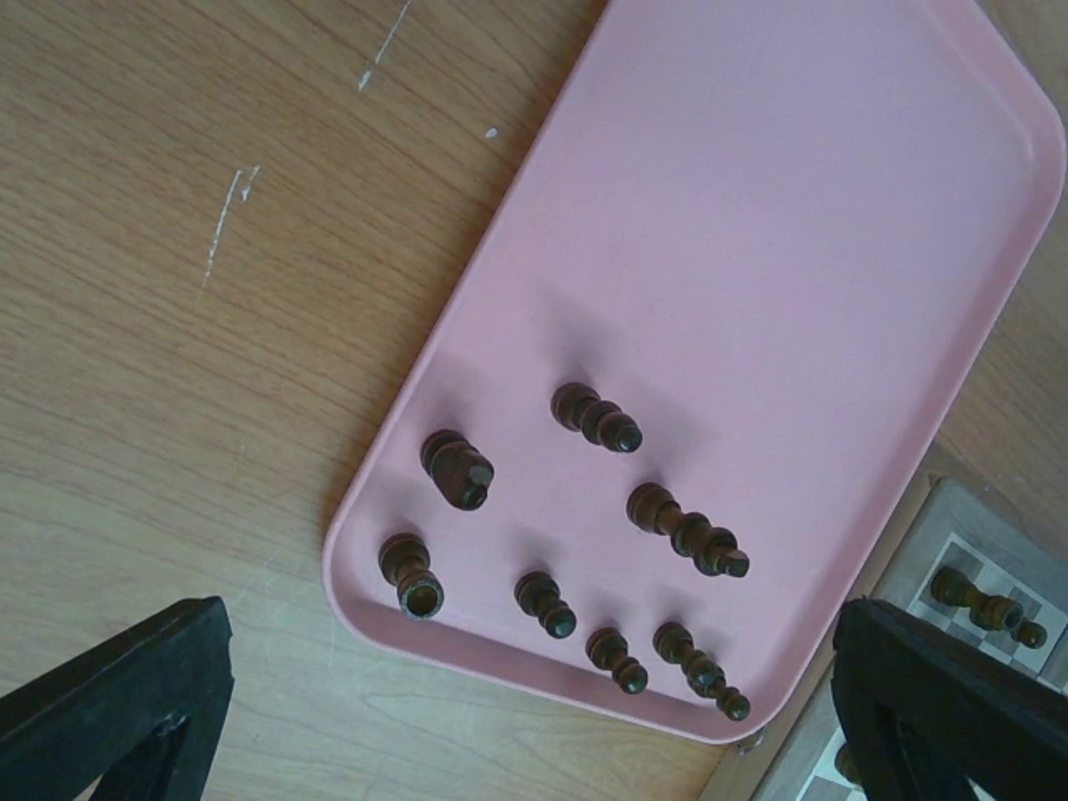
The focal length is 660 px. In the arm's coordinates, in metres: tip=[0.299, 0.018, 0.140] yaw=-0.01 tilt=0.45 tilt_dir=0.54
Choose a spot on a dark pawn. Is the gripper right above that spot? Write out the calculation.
Dark pawn: at (536, 591)
Where the gripper would land: (389, 447)
Error right in the picture ≈ 0.051 m
Error up in the picture ≈ -0.059 m
Picture right, in the arm's axes = (cos(yaw), sin(yaw)) = (cos(-0.01), sin(-0.01)) = (1.000, -0.010)
Picture up, in the arm's axes = (-sin(yaw), cos(yaw)) = (0.010, 1.000)
Move = error right × picture right + error up × picture up = 0.051 × (1.000, -0.010) + (-0.059) × (0.010, 1.000) = (0.050, -0.060) m
Goal = tip + move = (0.299, 0.018) + (0.050, -0.060) = (0.349, -0.042) m
Distance to move = √(0.050² + (-0.060)²) = 0.078 m
Lined up (within 0.02 m)? 0.078 ≥ 0.02, so no
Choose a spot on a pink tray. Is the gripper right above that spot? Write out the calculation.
Pink tray: at (770, 224)
Where the gripper would land: (389, 447)
Error right in the picture ≈ 0.147 m
Error up in the picture ≈ 0.069 m
Picture right, in the arm's axes = (cos(yaw), sin(yaw)) = (cos(-0.01), sin(-0.01)) = (1.000, -0.010)
Picture up, in the arm's axes = (-sin(yaw), cos(yaw)) = (0.010, 1.000)
Move = error right × picture right + error up × picture up = 0.147 × (1.000, -0.010) + 0.069 × (0.010, 1.000) = (0.148, 0.068) m
Goal = tip + move = (0.299, 0.018) + (0.148, 0.068) = (0.447, 0.086) m
Distance to move = √(0.148² + 0.068²) = 0.163 m
Lined up (within 0.02 m)? 0.163 ≥ 0.02, so no
